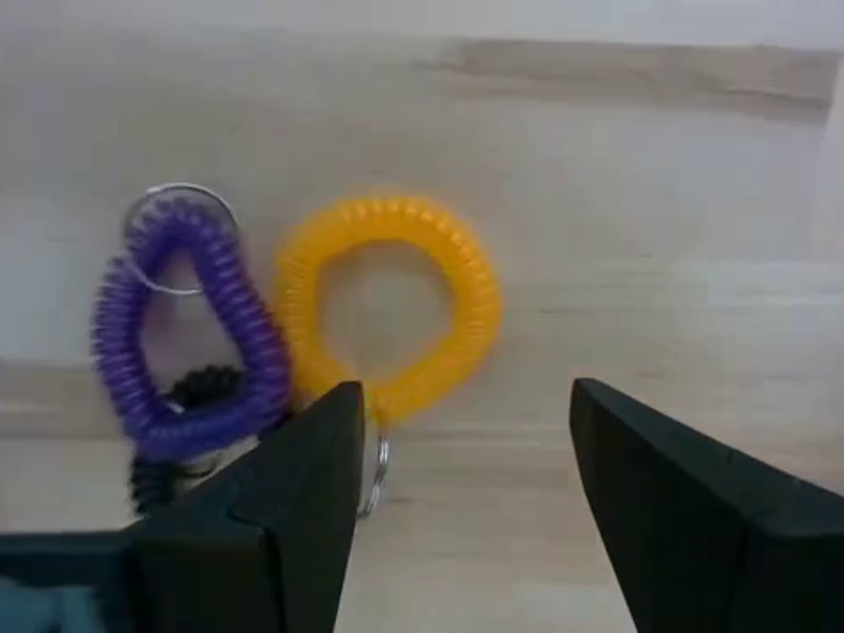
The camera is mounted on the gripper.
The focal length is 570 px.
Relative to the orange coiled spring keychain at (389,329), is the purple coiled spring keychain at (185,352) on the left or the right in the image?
left
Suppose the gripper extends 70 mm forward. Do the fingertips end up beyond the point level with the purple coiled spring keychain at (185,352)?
yes
